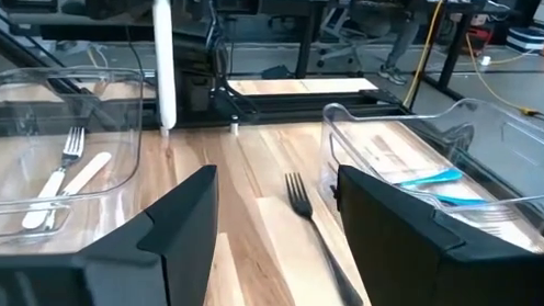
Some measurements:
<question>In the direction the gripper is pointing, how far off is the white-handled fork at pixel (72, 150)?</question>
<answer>It's 33.3cm.</answer>
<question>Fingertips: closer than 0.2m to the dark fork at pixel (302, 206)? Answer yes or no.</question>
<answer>No</answer>
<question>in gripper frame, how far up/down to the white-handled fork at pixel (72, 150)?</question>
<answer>You'd move 15.4cm down.</answer>
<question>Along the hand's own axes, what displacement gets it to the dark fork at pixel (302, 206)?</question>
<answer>Move the gripper 5.1cm to the right, 18.9cm down and 25.8cm forward.</answer>
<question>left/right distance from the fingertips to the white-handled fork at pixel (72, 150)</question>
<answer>About 24.9cm to the left.</answer>
